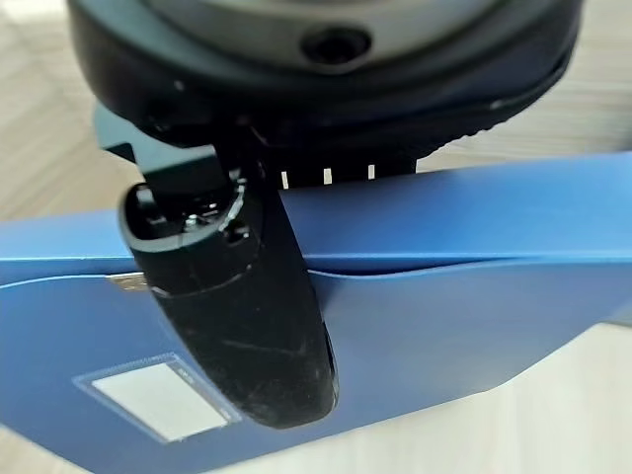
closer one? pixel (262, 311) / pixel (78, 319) Pixel (262, 311).
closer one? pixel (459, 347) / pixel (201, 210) Pixel (201, 210).
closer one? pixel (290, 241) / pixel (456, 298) Pixel (290, 241).
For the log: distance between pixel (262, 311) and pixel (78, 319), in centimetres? 7.1 cm.
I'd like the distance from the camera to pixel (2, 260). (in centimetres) 8.4 cm.
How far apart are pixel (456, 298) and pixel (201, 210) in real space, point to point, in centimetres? 8.1 cm.
